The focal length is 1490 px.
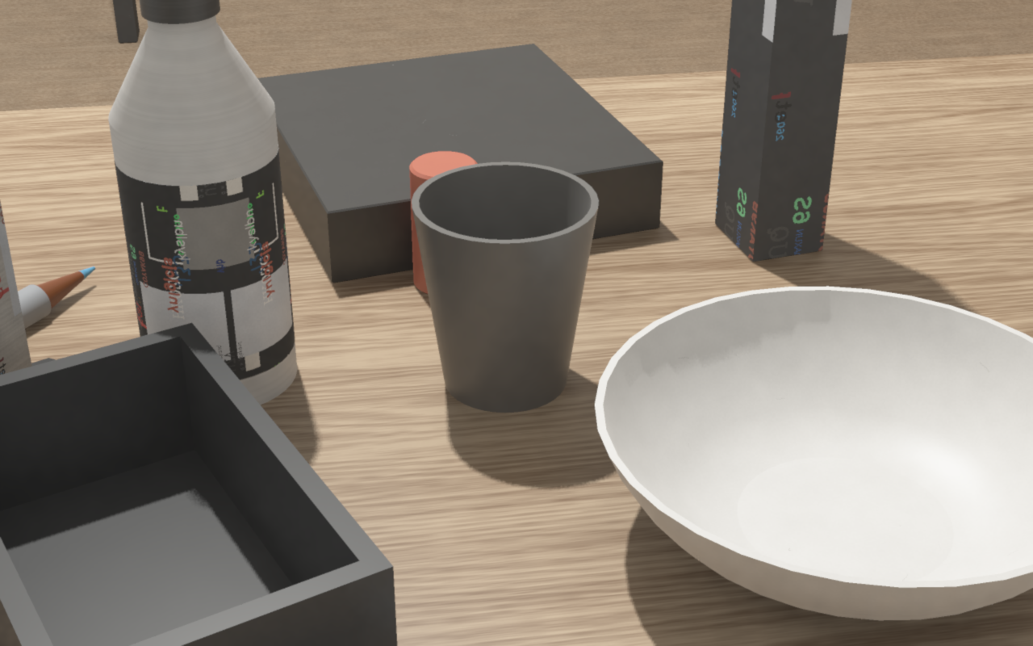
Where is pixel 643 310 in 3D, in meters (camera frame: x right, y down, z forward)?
(0.060, -0.006, 0.706)

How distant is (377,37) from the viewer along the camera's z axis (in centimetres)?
367.4

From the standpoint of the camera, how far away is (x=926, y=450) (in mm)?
594

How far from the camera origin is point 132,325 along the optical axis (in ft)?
2.274

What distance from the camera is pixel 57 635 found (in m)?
0.508

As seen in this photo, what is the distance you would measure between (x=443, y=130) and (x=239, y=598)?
34.0 cm

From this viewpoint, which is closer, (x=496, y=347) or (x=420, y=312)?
(x=496, y=347)

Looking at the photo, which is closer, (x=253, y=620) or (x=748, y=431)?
(x=253, y=620)

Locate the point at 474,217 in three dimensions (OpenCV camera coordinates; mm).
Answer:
(-18, -46, 647)

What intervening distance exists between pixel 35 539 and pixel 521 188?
0.802 ft

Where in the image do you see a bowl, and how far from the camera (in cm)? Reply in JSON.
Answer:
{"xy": [834, 447], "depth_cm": 60.1}

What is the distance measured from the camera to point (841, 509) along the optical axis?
56.7cm

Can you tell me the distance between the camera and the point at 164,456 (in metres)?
0.596

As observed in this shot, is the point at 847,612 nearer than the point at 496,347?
Yes

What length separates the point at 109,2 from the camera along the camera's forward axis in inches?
153.60

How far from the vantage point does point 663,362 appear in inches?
23.34

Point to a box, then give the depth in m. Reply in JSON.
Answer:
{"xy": [439, 108], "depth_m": 0.819}

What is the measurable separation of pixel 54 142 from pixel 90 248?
14.5cm

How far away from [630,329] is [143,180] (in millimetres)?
234
